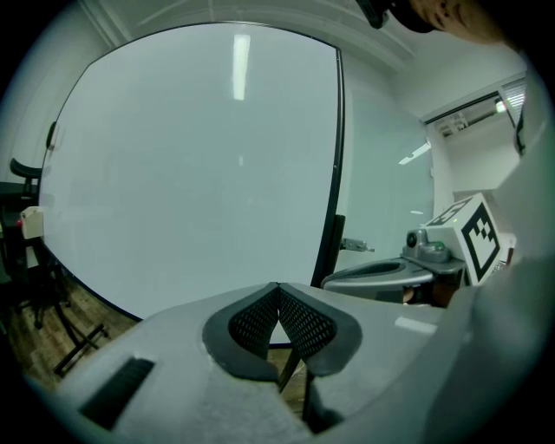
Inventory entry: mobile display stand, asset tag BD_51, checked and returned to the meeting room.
(1) Which one is closer up, the surface at (x=197, y=253) or the surface at (x=339, y=210)?
Solution: the surface at (x=197, y=253)
(2) Checking: how far is the whiteboard at (x=192, y=166) from my camera right now?
Solution: roughly 22.4 cm
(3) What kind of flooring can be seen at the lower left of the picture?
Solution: Wood-look flooring
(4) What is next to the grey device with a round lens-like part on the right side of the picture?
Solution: A white cube with a black-and-white square marker is next to it.
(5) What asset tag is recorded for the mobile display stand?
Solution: The asset tag recorded for the mobile display stand is BD_51.
(6) Could you estimate how far the surface at (x=384, y=184) is from the camera?
Solution: roughly 78.6 cm
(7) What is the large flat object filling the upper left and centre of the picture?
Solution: A whiteboard
(8) Give me the range from the camera to the surface at (x=222, y=264).
Solution: roughly 25.2 cm
